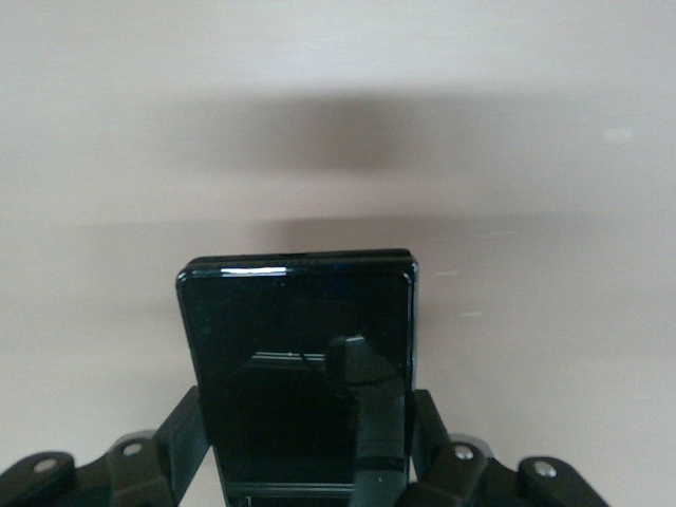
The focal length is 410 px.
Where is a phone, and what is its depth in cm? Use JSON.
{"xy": [301, 338], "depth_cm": 12.6}
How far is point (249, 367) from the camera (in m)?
0.131
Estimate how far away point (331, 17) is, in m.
0.155
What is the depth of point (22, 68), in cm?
16.8
